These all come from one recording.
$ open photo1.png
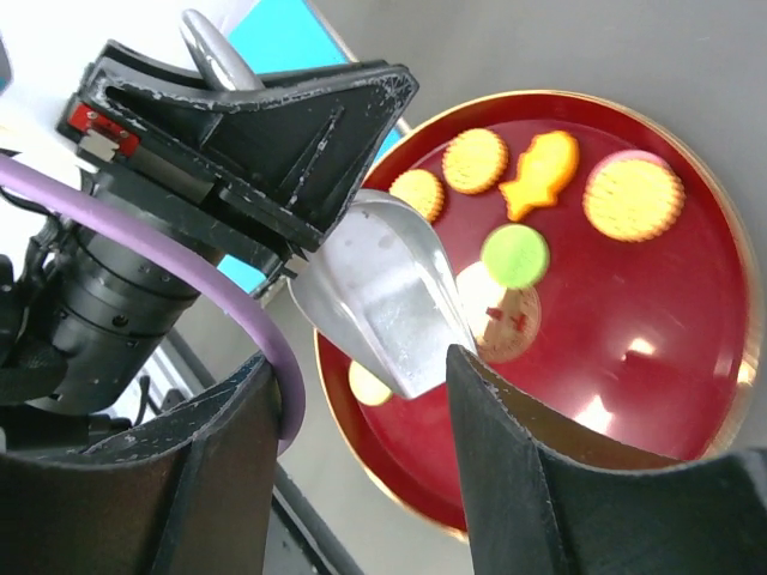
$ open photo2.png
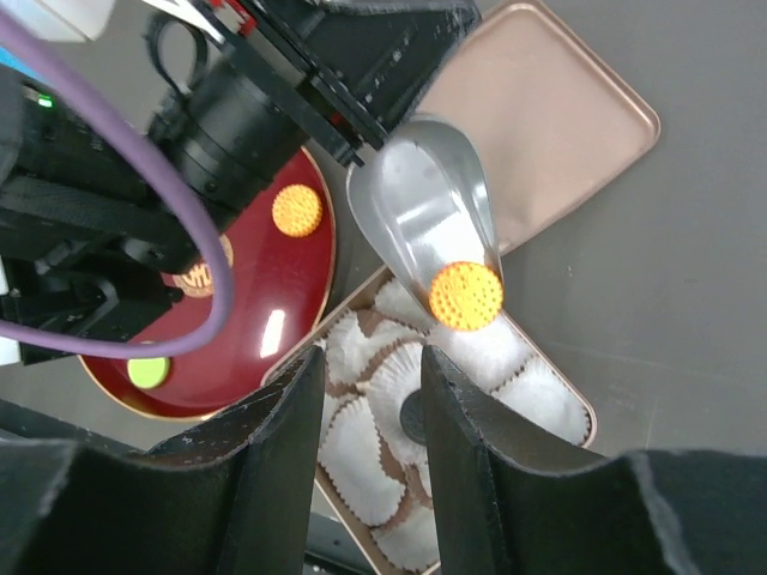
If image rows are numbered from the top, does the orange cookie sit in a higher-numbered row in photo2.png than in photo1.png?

Yes.

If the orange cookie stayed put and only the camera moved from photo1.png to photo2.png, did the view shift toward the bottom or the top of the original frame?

The top.

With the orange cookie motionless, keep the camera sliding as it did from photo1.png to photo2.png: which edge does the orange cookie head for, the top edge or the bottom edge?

The bottom edge.

